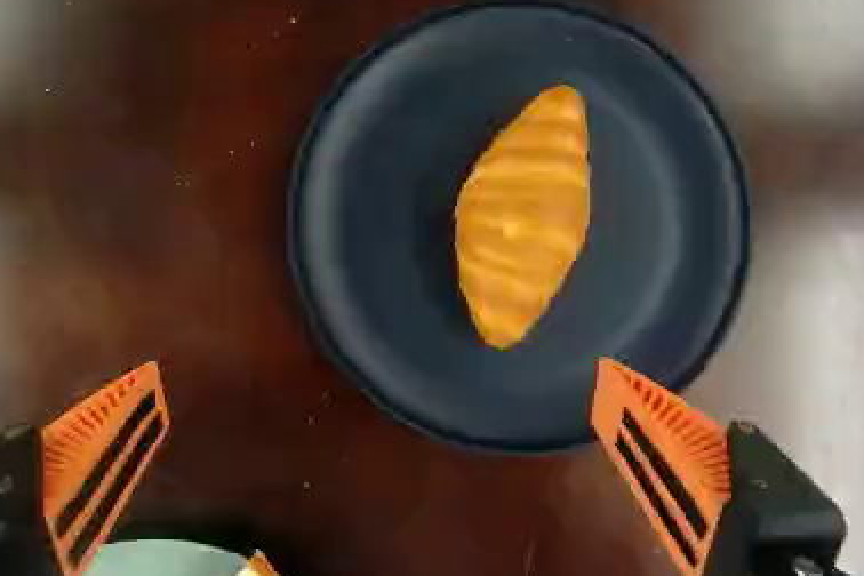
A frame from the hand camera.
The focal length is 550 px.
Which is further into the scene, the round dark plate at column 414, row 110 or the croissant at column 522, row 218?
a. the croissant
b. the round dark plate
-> b.
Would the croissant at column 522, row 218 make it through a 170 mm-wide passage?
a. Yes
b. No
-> a.
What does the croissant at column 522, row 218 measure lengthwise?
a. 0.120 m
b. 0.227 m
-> a.
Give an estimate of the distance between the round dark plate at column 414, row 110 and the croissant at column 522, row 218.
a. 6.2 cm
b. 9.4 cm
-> b.
